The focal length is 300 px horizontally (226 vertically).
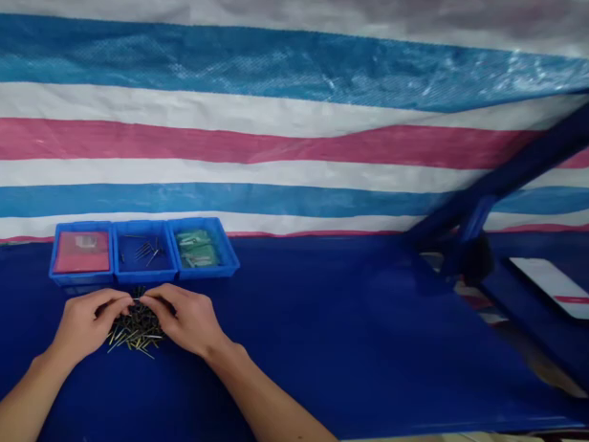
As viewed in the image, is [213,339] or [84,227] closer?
[213,339]

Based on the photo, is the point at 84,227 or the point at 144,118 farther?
the point at 84,227

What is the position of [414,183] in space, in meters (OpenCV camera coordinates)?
(0.168, -0.074, 0.613)

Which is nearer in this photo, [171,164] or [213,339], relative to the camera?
[213,339]

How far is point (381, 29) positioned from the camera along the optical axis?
1.273 feet

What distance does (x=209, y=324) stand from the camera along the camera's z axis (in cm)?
35.2

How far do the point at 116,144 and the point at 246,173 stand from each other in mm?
213

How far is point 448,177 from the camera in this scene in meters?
0.614

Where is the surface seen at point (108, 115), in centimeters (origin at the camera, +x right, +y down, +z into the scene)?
(-22.0, -18.3, 34.1)

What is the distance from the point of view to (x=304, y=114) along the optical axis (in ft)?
1.392

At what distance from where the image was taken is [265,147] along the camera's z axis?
457 mm

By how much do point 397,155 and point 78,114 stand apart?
0.466 meters

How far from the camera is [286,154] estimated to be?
19.64 inches

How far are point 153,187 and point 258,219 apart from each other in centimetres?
20.7

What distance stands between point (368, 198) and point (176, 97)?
0.385 meters

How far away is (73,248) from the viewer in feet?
1.230

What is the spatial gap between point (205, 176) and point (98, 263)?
251 millimetres

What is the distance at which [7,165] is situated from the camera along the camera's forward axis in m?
0.322

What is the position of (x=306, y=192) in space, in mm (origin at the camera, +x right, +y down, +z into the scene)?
(16, -62, 575)

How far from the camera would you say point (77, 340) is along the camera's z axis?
0.273 metres

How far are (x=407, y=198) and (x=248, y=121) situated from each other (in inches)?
13.36
